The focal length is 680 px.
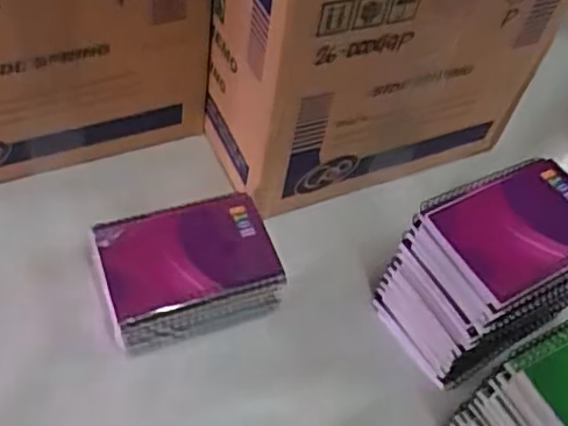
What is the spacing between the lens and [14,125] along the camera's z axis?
0.545 meters

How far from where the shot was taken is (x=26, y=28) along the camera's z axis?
477 millimetres

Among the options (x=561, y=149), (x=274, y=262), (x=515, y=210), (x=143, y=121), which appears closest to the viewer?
(x=515, y=210)

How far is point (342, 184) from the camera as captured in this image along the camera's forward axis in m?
0.622

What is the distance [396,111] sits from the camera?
1.835ft

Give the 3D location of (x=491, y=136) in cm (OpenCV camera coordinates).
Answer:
(19.9, -7.3, 65.4)

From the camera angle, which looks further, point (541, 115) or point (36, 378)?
point (541, 115)

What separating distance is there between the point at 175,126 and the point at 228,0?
14.8cm

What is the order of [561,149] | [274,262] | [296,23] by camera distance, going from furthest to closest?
[561,149], [274,262], [296,23]

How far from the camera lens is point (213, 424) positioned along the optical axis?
49.9 centimetres

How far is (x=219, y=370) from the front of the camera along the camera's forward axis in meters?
0.521

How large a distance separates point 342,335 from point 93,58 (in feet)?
0.965

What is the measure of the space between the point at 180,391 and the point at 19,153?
0.798 feet

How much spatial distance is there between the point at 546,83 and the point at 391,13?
347 millimetres

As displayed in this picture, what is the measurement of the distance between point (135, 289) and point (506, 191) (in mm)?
279

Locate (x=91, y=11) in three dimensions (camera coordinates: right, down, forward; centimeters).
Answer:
(-14.0, -14.7, 49.0)

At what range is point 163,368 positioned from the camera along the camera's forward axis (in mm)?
517

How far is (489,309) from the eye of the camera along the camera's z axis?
18.00 inches

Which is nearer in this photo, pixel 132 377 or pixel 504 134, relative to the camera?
pixel 132 377

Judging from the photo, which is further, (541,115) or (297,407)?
(541,115)

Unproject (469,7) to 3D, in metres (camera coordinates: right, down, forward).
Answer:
(0.135, -0.149, 0.493)

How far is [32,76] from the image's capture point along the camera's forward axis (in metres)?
0.513

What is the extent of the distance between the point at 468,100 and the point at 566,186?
0.124m
